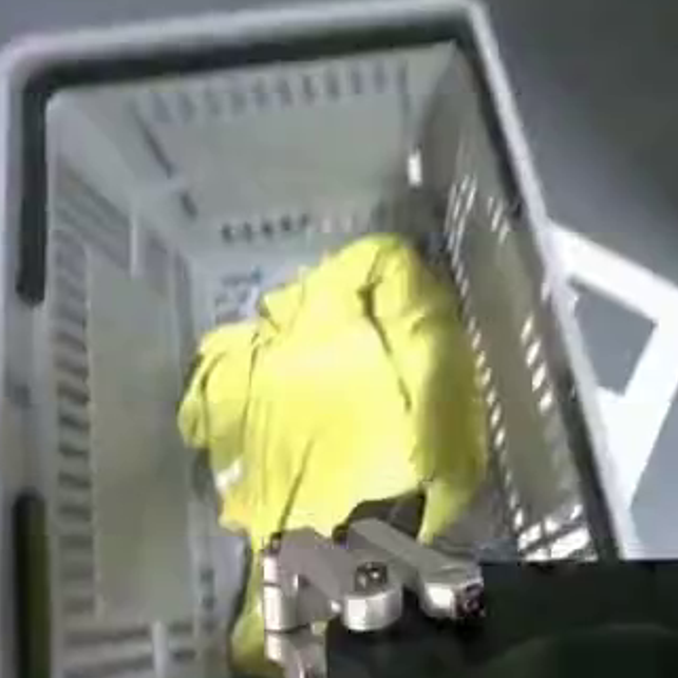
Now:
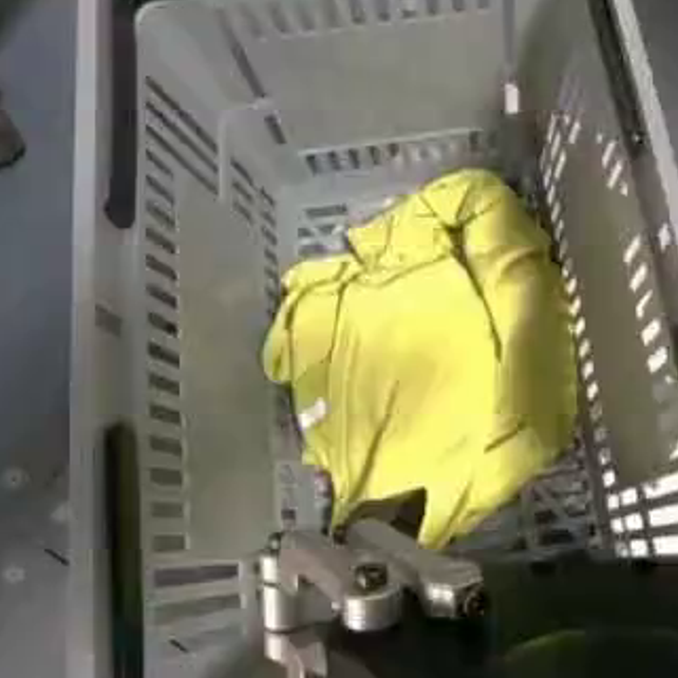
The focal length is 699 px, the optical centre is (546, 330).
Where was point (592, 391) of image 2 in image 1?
[499, 438]
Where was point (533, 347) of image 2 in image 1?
[443, 399]
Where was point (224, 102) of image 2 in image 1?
[136, 182]
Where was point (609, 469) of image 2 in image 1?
[518, 510]
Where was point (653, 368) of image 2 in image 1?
[543, 412]
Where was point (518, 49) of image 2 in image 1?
[416, 127]
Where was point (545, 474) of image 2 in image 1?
[462, 518]
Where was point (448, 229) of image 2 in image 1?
[359, 291]
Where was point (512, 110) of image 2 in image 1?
[415, 182]
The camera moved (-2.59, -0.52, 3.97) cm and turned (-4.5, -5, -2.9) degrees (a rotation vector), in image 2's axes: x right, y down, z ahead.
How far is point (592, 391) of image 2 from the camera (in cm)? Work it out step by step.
In image 1: (499, 438)
Lens distortion: small
Corrected for the turn = (499, 438) rotated by (4.5, 5, 2.9) degrees = (556, 381)
Disparity in x = 556 − 592 = -36 px
Pixels from centre = 556 − 546 = 10 px
Depth = (focal length × move right − pixels from centre × move ahead) / disparity = (699 × (-2.59) − 10 × 3.97) / (-36) = (-1810.41 − 39.7) / (-36) = -1850.11 / (-36) = 51.4 cm
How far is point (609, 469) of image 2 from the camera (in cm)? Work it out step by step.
In image 1: (518, 510)
Lens distortion: small
Corrected for the turn = (518, 510) rotated by (4.5, 5, 2.9) degrees = (571, 452)
Disparity in x = 571 − 609 = -38 px
Pixels from centre = 571 − 546 = 25 px
Depth = (focal length × move right − pixels from centre × move ahead) / disparity = (699 × (-2.59) − 25 × 3.97) / (-38) = (-1810.41 − 99.25) / (-38) = -1909.66 / (-38) = 50.3 cm
